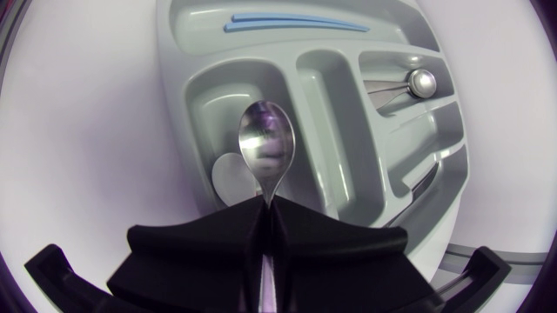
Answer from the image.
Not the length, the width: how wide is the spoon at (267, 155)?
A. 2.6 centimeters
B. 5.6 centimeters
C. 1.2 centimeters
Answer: A
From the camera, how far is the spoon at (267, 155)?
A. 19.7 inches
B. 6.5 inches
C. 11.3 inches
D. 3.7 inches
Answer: D
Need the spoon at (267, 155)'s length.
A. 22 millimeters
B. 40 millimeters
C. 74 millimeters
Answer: B
